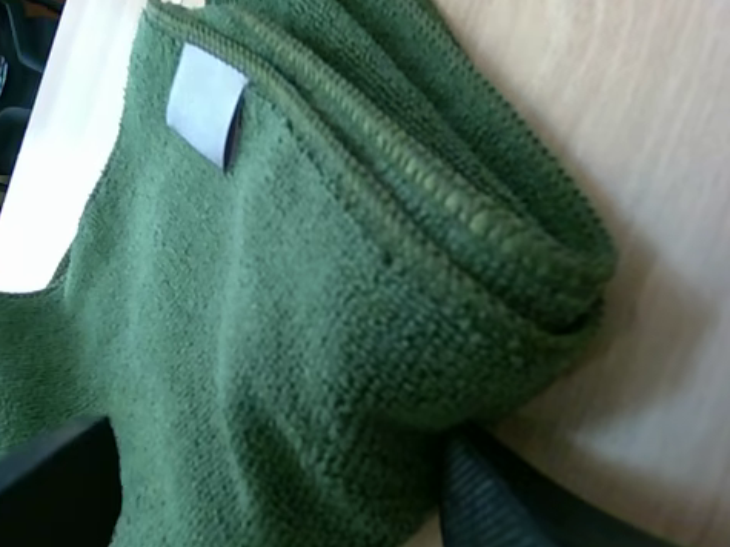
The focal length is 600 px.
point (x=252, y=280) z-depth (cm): 12.1
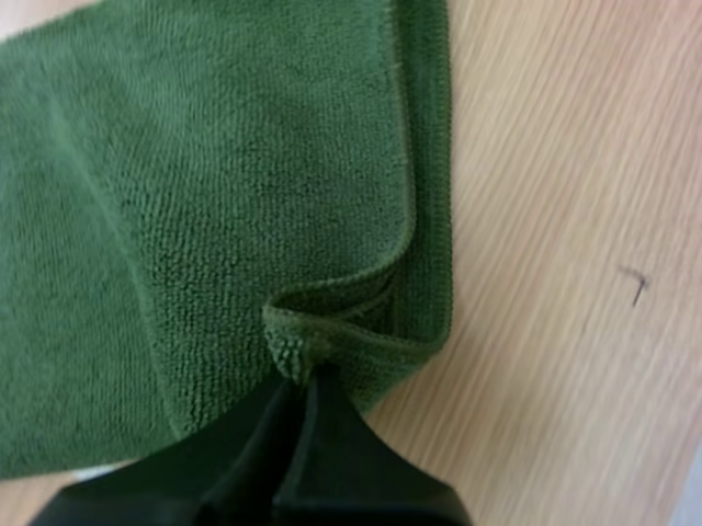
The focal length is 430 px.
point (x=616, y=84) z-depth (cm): 13.9
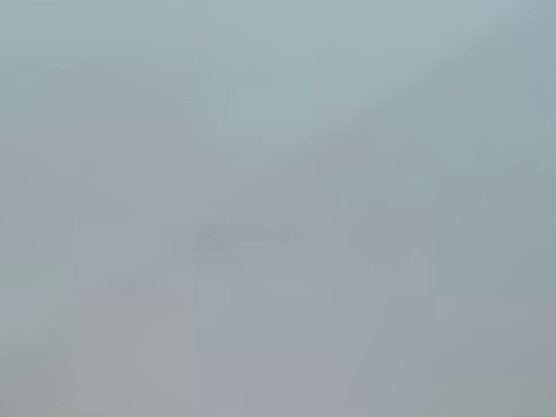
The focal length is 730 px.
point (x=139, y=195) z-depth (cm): 33.1
